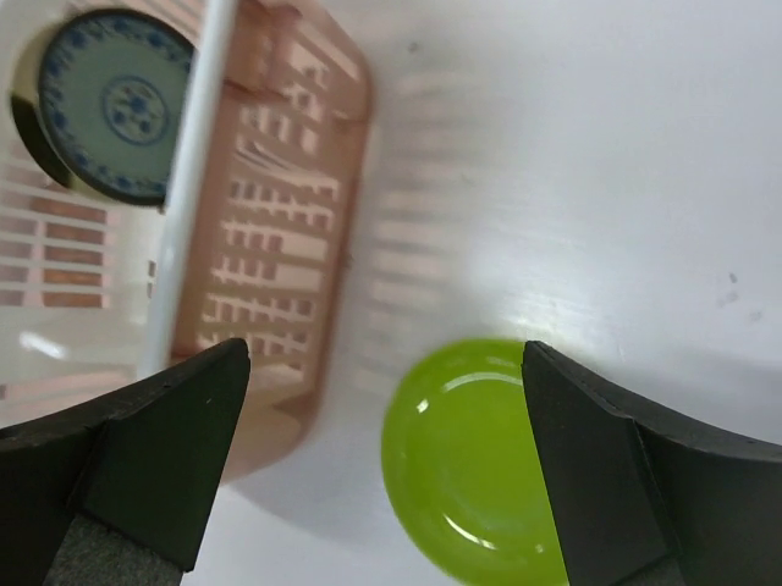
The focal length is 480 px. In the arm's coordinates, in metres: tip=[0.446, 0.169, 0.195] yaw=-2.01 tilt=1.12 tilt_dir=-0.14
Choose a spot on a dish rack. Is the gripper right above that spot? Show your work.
Dish rack: pixel (115, 292)
Going straight down, the gripper lands at: (540, 359)
Error right in the picture ≈ -0.422 m
Error up in the picture ≈ 0.070 m
Picture right, in the arm's axes = (cos(yaw), sin(yaw)) = (cos(-2.01), sin(-2.01)) = (-0.425, -0.905)
Picture up, in the arm's axes = (-sin(yaw), cos(yaw)) = (0.905, -0.425)
Move = error right · picture right + error up · picture up = -0.422 · (-0.425, -0.905) + 0.070 · (0.905, -0.425) = (0.243, 0.352) m
New position = tip + move = (0.446, 0.169) + (0.243, 0.352) = (0.689, 0.521) m
Distance to move = √(0.243² + 0.352²) = 0.428 m
Lined up (within 0.02 m)? 0.428 ≥ 0.02, so no
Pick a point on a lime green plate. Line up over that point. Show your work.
Lime green plate: pixel (462, 475)
Going straight down, the gripper lands at: (540, 359)
Error right in the picture ≈ -0.053 m
Error up in the picture ≈ -0.073 m
Picture right, in the arm's axes = (cos(yaw), sin(yaw)) = (cos(-2.01), sin(-2.01)) = (-0.425, -0.905)
Picture up, in the arm's axes = (-sin(yaw), cos(yaw)) = (0.905, -0.425)
Move = error right · picture right + error up · picture up = -0.053 · (-0.425, -0.905) + (-0.073) · (0.905, -0.425) = (-0.044, 0.079) m
New position = tip + move = (0.446, 0.169) + (-0.044, 0.079) = (0.402, 0.248) m
Distance to move = √((-0.044)² + 0.079²) = 0.090 m
Already lined up (within 0.02 m)? 0.090 ≥ 0.02, so no
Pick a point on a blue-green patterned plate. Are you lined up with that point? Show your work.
Blue-green patterned plate: pixel (115, 66)
Going straight down, the gripper lands at: (540, 359)
Error right in the picture ≈ -0.279 m
Error up in the picture ≈ 0.223 m
Picture right, in the arm's axes = (cos(yaw), sin(yaw)) = (cos(-2.01), sin(-2.01)) = (-0.425, -0.905)
Picture up, in the arm's axes = (-sin(yaw), cos(yaw)) = (0.905, -0.425)
Move = error right · picture right + error up · picture up = -0.279 · (-0.425, -0.905) + 0.223 · (0.905, -0.425) = (0.320, 0.158) m
New position = tip + move = (0.446, 0.169) + (0.320, 0.158) = (0.766, 0.327) m
Distance to move = √(0.320² + 0.158²) = 0.357 m
Lined up (within 0.02 m)? 0.357 ≥ 0.02, so no
